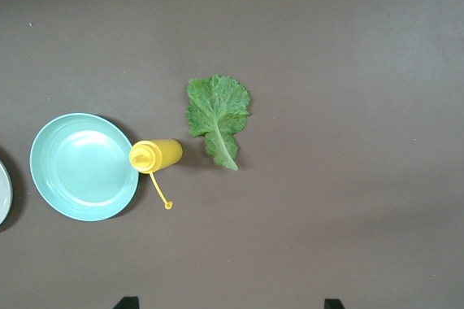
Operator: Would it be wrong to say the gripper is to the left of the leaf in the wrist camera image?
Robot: Yes
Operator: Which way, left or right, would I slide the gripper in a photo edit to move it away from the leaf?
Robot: Right
